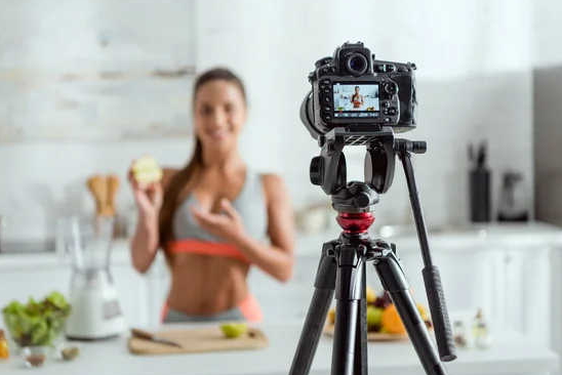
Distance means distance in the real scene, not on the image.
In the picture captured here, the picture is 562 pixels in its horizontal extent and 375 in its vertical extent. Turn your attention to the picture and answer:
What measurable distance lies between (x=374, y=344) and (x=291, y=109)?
2016mm

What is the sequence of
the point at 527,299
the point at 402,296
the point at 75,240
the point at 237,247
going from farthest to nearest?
the point at 527,299 → the point at 237,247 → the point at 75,240 → the point at 402,296

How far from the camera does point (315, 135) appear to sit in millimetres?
1374

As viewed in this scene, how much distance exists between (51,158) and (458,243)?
1.79 m

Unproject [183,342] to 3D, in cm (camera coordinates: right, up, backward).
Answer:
(-23, -36, -198)

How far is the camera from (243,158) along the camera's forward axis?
152 inches

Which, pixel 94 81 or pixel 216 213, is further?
pixel 94 81

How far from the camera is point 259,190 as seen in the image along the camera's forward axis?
8.64 ft

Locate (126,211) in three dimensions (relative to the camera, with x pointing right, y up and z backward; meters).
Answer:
(-0.67, -0.11, -3.73)

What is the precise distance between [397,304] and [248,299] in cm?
127

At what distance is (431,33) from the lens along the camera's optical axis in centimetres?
394

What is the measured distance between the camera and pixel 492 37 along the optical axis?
3977 millimetres

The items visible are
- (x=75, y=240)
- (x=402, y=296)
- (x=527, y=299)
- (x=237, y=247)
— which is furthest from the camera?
(x=527, y=299)

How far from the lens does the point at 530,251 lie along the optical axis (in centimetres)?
356

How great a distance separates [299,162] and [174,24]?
831 mm

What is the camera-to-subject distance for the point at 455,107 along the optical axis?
3967 millimetres

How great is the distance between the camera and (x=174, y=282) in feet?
8.25

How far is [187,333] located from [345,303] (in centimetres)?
89

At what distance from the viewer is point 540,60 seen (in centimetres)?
400

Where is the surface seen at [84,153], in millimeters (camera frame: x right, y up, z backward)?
(-864, 151, -3757)

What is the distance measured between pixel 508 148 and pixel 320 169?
2.89 m

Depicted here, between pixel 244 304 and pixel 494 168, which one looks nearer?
pixel 244 304

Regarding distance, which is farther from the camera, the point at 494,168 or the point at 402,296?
the point at 494,168
